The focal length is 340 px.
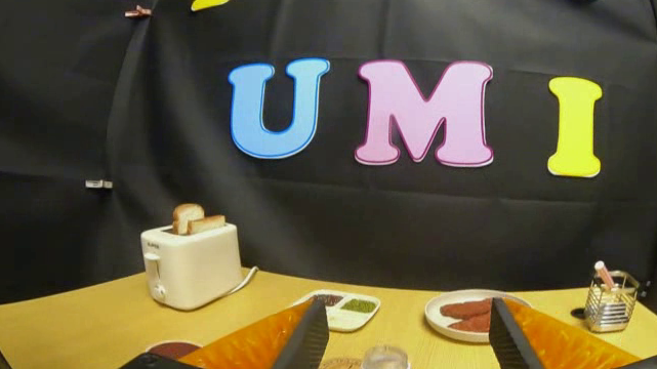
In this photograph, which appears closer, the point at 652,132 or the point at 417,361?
the point at 417,361

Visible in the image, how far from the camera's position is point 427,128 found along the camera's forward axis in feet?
2.616

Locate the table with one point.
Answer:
[70, 332]

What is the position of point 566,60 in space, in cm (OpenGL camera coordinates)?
(61.8, 39.0, -68.0)

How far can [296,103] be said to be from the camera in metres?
0.906

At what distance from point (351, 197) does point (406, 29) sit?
54.3cm

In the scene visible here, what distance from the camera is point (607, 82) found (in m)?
0.643

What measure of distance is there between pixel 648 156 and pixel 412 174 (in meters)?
0.689

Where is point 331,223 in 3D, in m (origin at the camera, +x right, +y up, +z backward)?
(0.005, -0.118, -0.880)

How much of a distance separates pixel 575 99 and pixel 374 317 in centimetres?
78.0

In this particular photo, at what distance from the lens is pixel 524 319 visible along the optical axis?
106mm

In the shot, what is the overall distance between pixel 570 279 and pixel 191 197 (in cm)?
115.1

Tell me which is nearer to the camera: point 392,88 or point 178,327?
point 178,327

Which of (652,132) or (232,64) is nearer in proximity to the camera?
(652,132)

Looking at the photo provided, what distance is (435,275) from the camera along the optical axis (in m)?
0.801

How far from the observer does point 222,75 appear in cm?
98.6

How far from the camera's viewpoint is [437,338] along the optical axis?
0.468 metres

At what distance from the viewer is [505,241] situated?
2.444ft
